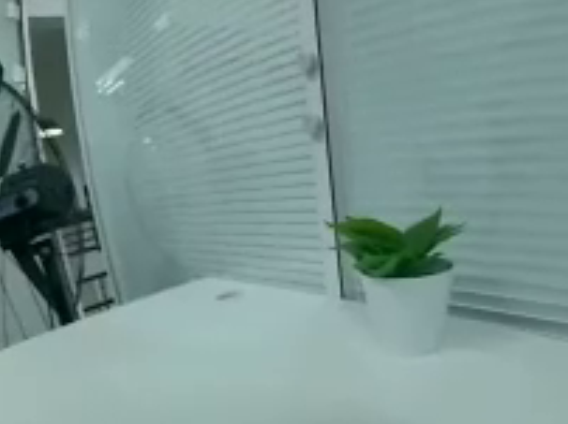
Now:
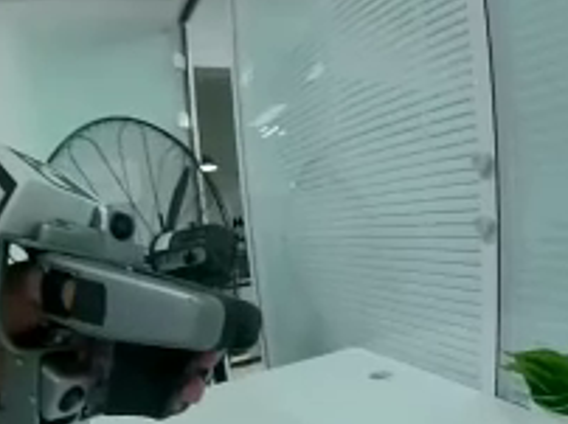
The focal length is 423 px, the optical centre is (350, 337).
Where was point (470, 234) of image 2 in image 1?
[304, 143]
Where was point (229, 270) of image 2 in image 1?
[66, 212]
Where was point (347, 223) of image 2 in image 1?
[187, 154]
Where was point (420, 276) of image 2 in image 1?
[260, 195]
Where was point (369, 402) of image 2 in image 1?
[217, 320]
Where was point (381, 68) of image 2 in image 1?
out of view
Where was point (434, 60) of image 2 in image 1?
out of view
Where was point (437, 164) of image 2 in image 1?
[269, 79]
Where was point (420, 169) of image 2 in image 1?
[253, 87]
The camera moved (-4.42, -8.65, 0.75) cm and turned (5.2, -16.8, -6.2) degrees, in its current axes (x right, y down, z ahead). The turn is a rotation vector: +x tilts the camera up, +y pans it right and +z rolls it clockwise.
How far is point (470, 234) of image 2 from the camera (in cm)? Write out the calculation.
In image 1: (304, 143)
Lens distortion: too large to triangulate
Depth by eye ≈ 67.8 cm
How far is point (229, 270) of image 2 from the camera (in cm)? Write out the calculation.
In image 1: (66, 212)
Lens distortion: too large to triangulate
Depth by eye ≈ 102.9 cm
